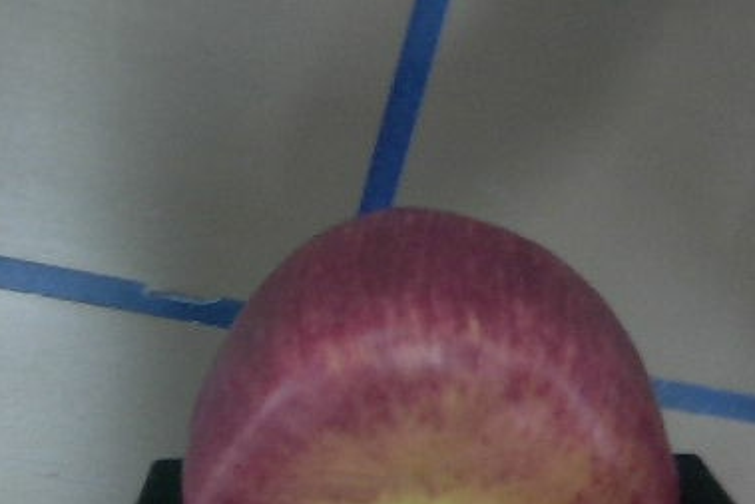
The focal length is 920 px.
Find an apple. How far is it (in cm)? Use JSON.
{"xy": [427, 451], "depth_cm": 11.9}
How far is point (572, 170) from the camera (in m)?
0.28
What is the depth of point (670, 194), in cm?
28.7
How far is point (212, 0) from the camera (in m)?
0.26
